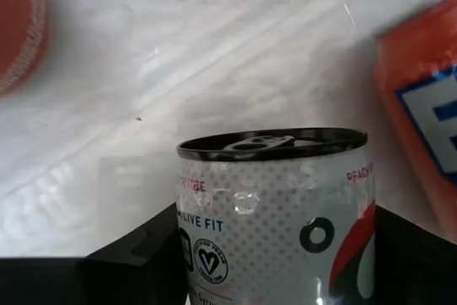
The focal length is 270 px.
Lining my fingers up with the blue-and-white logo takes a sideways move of 49 mm to the right.
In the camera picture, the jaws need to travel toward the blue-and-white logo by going up.
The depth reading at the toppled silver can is 58 mm.
